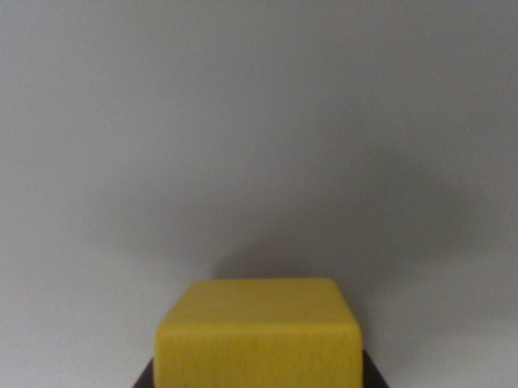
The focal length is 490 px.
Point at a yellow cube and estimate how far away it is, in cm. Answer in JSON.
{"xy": [251, 333], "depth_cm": 10.3}
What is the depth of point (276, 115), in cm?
15.3
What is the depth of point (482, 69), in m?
0.149
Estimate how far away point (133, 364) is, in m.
0.162
